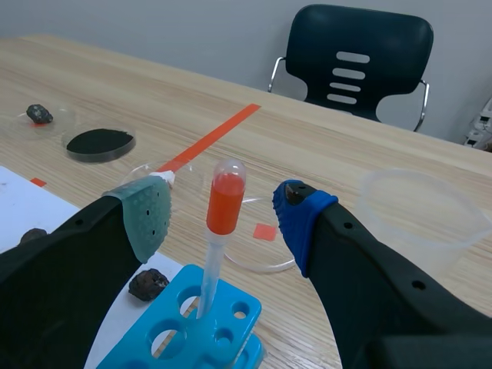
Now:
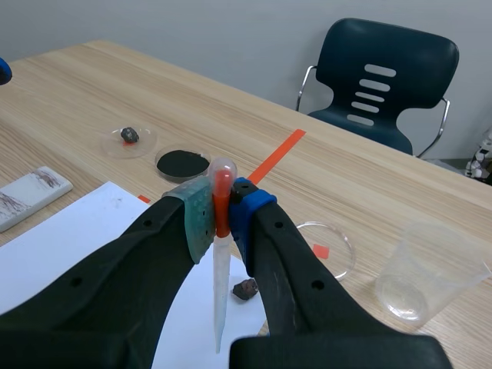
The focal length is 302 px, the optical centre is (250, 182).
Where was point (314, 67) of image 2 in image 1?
[282, 58]
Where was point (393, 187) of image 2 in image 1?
[365, 156]
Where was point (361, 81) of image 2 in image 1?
[334, 71]
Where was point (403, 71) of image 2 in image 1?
[377, 55]
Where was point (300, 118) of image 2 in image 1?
[256, 94]
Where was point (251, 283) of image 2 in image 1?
[152, 275]
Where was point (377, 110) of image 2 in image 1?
[355, 101]
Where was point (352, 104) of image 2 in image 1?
[328, 96]
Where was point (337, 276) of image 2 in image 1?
[285, 262]
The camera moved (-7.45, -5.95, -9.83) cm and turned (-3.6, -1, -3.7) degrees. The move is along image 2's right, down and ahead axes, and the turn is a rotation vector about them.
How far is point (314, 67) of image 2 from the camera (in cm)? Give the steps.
In image 1: (282, 58)
Lens distortion: small
Without the rotation = (282, 58) rotated by (3.6, 1, 3.7) degrees = (297, 38)
Parallax in y = 38 - 67 = -29 px
Pixels from centre = 38 - 182 = -144 px
Depth = (focal length × move down - pixels from centre × move ahead) / parallax = (302 × (-5.95) - (-144) × (-9.83)) / (-29) = (-1796.9 - 1415.52) / (-29) = -3212.42 / (-29) = 110.8 cm
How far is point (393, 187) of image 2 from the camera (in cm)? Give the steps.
In image 1: (365, 156)
Lens distortion: small
Without the rotation = (365, 156) rotated by (3.6, 1, 3.7) degrees = (374, 144)
Parallax in y = 144 - 187 = -43 px
Pixels from centre = 144 - 182 = -38 px
Depth = (focal length × move down - pixels from centre × move ahead) / parallax = (302 × (-5.95) - (-38) × (-9.83)) / (-43) = (-1796.9 - 373.54) / (-43) = -2170.44 / (-43) = 50.5 cm
